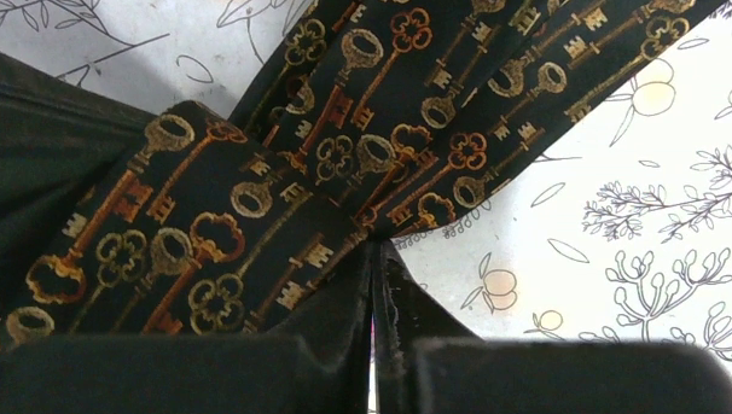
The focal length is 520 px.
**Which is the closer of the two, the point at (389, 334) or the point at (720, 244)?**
the point at (389, 334)

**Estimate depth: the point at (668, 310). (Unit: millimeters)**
154 millimeters

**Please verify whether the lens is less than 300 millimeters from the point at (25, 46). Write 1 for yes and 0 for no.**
1

